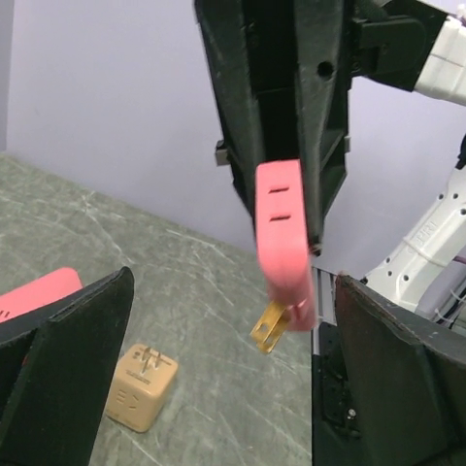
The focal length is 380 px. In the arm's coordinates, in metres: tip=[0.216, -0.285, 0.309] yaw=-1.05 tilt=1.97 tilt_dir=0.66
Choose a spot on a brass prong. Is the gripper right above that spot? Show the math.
Brass prong: at (271, 325)
Spot straight below the gripper: (232, 280)
Error right in the picture ≈ 0.018 m
Error up in the picture ≈ -0.014 m
Picture right, in the arm's axes = (cos(yaw), sin(yaw)) = (cos(-1.05), sin(-1.05)) = (0.498, -0.867)
Picture up, in the arm's axes = (-sin(yaw), cos(yaw)) = (0.867, 0.498)
Move = error right × picture right + error up × picture up = 0.018 × (0.498, -0.867) + (-0.014) × (0.867, 0.498) = (-0.003, -0.023) m
Goal = tip + move = (0.216, -0.285) + (-0.003, -0.023) = (0.213, -0.308) m
Length of the move = √((-0.003)² + (-0.023)²) = 0.023 m
Lined up (within 0.02 m)? 0.023 ≥ 0.02, so no
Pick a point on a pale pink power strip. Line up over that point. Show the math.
Pale pink power strip: at (61, 282)
Spot straight below the gripper: (232, 280)
Error right in the picture ≈ -0.160 m
Error up in the picture ≈ 0.264 m
Picture right, in the arm's axes = (cos(yaw), sin(yaw)) = (cos(-1.05), sin(-1.05)) = (0.498, -0.867)
Picture up, in the arm's axes = (-sin(yaw), cos(yaw)) = (0.867, 0.498)
Move = error right × picture right + error up × picture up = -0.160 × (0.498, -0.867) + 0.264 × (0.867, 0.498) = (0.149, 0.270) m
Goal = tip + move = (0.216, -0.285) + (0.149, 0.270) = (0.365, -0.015) m
Length of the move = √(0.149² + 0.270²) = 0.308 m
Lined up to begin with (within 0.02 m)? 0.308 ≥ 0.02, so no
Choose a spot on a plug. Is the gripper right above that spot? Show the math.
Plug: at (144, 376)
Spot straight below the gripper: (232, 280)
Error right in the picture ≈ -0.028 m
Error up in the picture ≈ 0.149 m (as if seen from straight overhead; perspective puts the point's pixel below the landing spot)
Picture right, in the arm's axes = (cos(yaw), sin(yaw)) = (cos(-1.05), sin(-1.05)) = (0.498, -0.867)
Picture up, in the arm's axes = (-sin(yaw), cos(yaw)) = (0.867, 0.498)
Move = error right × picture right + error up × picture up = -0.028 × (0.498, -0.867) + 0.149 × (0.867, 0.498) = (0.115, 0.098) m
Goal = tip + move = (0.216, -0.285) + (0.115, 0.098) = (0.331, -0.187) m
Length of the move = √(0.115² + 0.098²) = 0.151 m
Lined up (within 0.02 m)? 0.151 ≥ 0.02, so no
